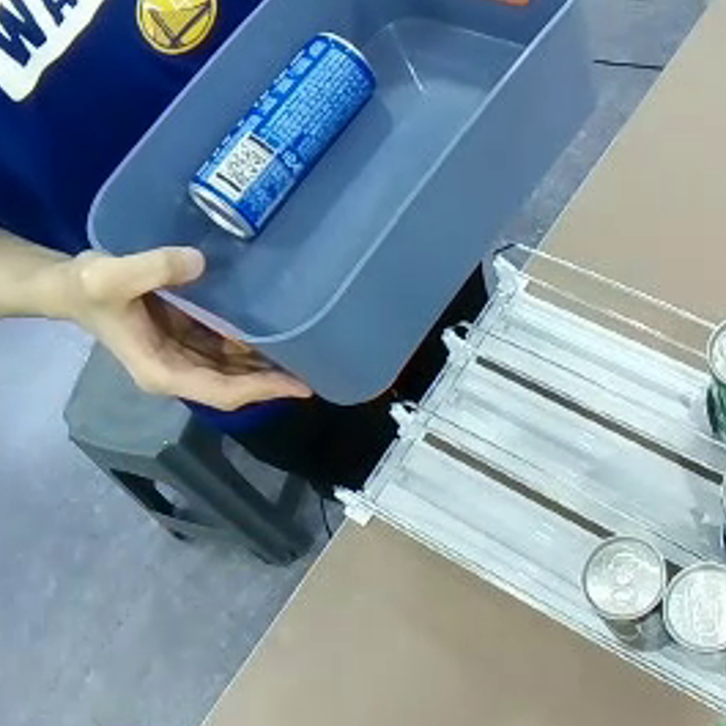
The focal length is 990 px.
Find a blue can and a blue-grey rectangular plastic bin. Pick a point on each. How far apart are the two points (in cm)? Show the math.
Blue can: pixel (316, 97), depth ≈ 57.4 cm
Blue-grey rectangular plastic bin: pixel (469, 34), depth ≈ 60.7 cm
Offset across the image ≈ 10.9 cm
Depth offset = 60.7 − 57.4 = 3.3 cm
Distance = √(offset across the image² + depth offset²) = √(10.9² + 3.3²) = 11.4 cm
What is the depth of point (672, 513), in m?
0.697
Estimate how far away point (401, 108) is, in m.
0.614
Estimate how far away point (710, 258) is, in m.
0.770
